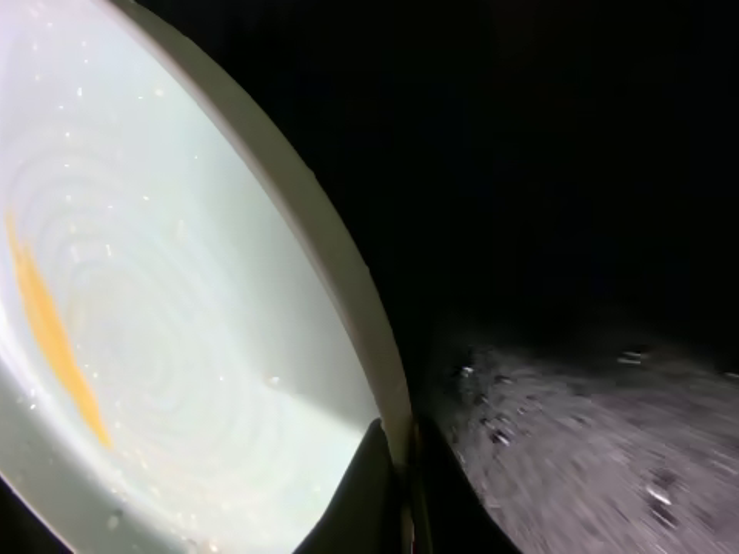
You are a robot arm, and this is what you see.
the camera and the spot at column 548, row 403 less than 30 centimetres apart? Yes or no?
Yes
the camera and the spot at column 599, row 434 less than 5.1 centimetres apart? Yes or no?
No
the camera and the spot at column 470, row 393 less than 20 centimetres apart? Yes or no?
Yes
